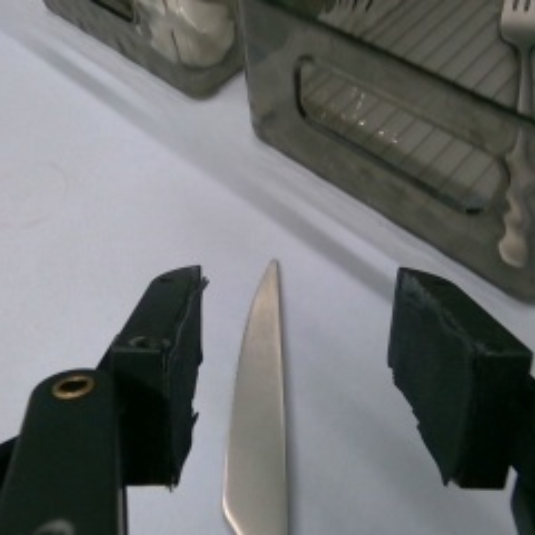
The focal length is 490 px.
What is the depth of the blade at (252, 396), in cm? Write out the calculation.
True size ≈ 1.8 cm
Endpoints: (232, 396), (284, 396)
Size in the image = 284 - 232 = 52 px
Distance from the camera = focal length × true size / size in the image = 490 × 1.8 / 52 = 17.0 cm
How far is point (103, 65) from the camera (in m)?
0.271
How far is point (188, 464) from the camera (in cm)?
16.6
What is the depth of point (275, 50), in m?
0.180
